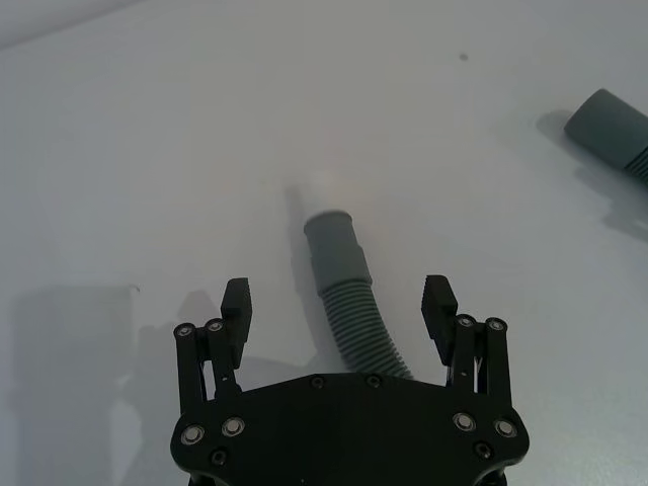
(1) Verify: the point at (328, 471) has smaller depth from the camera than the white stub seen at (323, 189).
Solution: yep
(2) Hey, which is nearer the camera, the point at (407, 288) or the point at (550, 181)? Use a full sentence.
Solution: Between the point at (550, 181) and the point at (407, 288), the nearer to the camera turns out to be the point at (407, 288).
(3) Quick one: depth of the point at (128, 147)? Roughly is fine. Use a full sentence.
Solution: From the viewpoint of this photo, the point at (128, 147) is 23 cm away.
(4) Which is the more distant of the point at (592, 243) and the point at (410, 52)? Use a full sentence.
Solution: Between the point at (592, 243) and the point at (410, 52), the one lying at greater depth is the point at (410, 52).
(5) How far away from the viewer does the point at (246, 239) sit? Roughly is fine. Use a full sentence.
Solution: The point at (246, 239) is at a depth of 22 cm.
